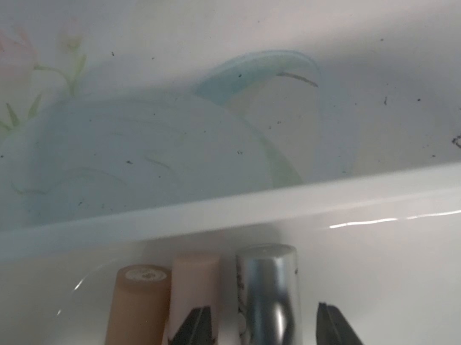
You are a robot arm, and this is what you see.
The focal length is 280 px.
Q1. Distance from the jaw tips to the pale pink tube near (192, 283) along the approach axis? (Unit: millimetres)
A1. Approx. 11 millimetres

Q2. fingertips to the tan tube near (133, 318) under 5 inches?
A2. Yes

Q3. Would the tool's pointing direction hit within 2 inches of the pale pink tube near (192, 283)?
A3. Yes

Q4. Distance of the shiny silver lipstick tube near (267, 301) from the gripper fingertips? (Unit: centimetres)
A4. Approx. 0.8 centimetres

